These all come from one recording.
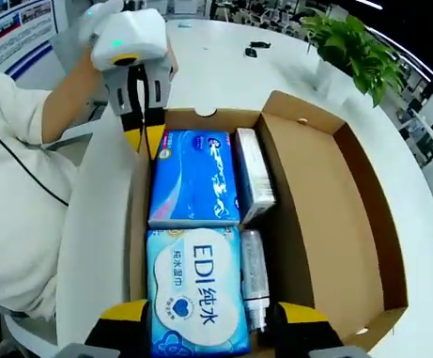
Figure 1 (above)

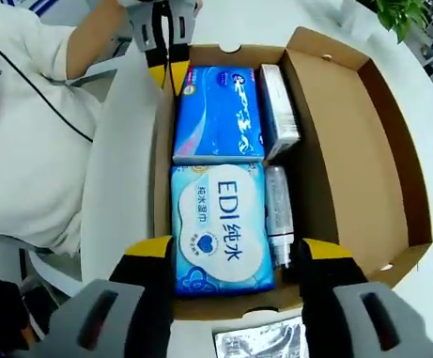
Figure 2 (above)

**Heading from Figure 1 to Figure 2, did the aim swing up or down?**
down

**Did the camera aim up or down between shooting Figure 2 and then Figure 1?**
up

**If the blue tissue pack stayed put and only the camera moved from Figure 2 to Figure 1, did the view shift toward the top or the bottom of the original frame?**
the top

